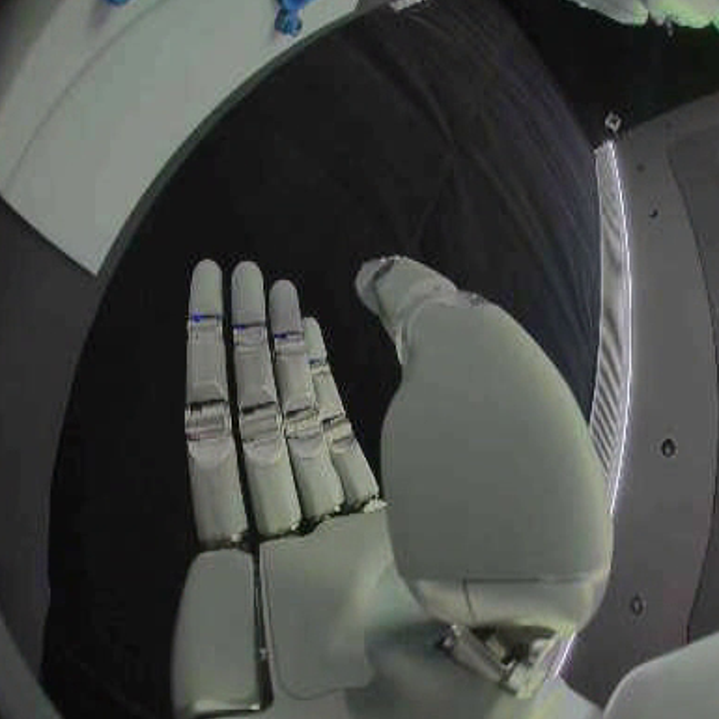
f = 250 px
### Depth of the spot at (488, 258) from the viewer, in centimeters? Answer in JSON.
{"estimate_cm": 77.8}

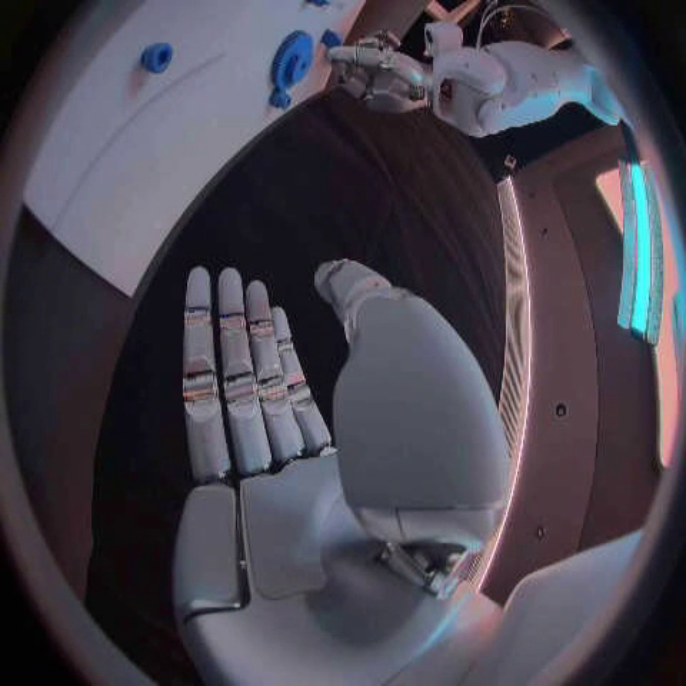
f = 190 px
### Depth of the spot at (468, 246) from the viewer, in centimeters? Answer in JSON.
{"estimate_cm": 100.6}

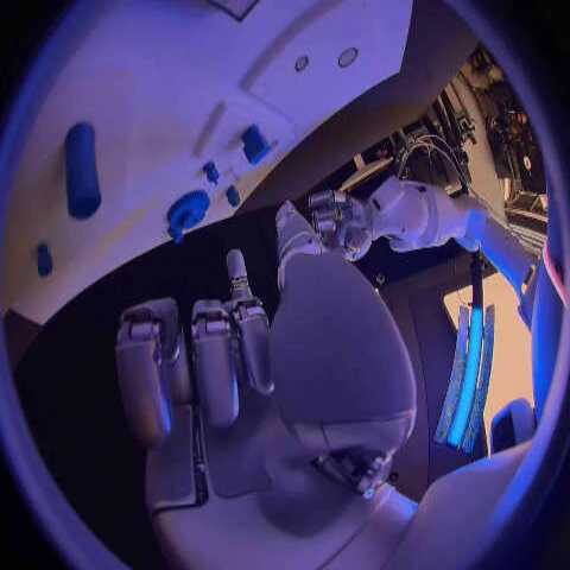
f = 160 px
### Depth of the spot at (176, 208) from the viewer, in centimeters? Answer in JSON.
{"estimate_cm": 16.0}

